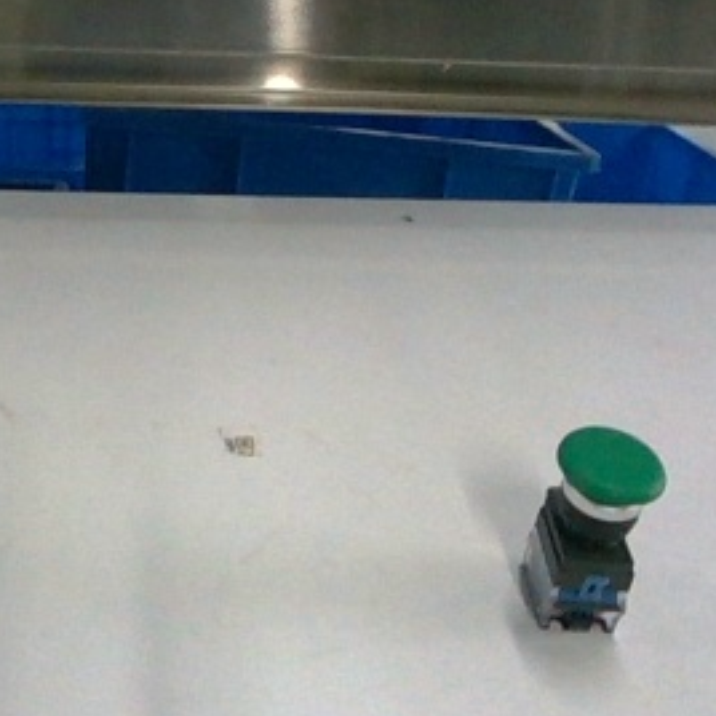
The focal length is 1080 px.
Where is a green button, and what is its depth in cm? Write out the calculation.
Position in the image: (610, 466)
Endpoints: (559, 467), (661, 467)
Apparent span = 661 - 559 = 102 px
Physical span: about 3.5 cm
Depth = focal length * physical span / apparent span = 1080 * 3.5 / 102 = 37.1 cm
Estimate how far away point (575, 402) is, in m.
0.528
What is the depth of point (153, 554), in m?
0.432
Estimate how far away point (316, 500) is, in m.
0.461
